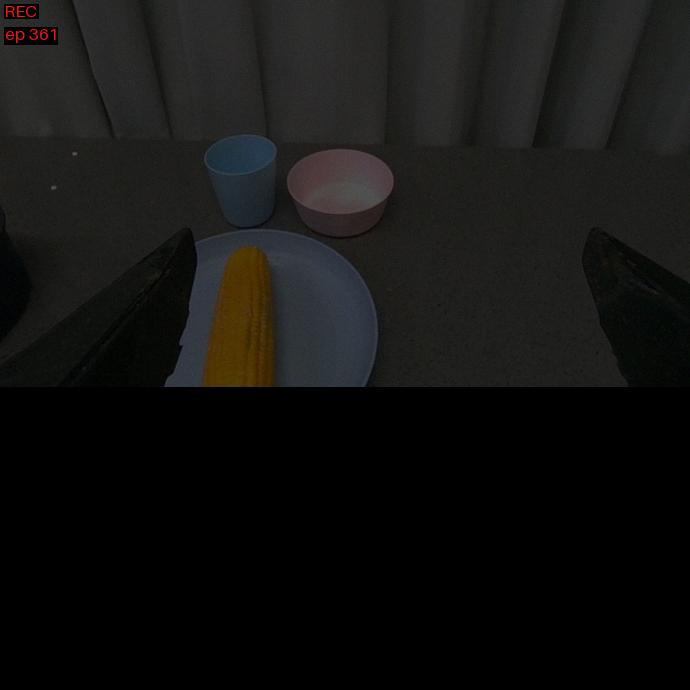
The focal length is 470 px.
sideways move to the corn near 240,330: 8.4 centimetres to the left.
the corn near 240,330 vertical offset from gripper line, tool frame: 23.4 centimetres down.
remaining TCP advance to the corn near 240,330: 15.5 centimetres.
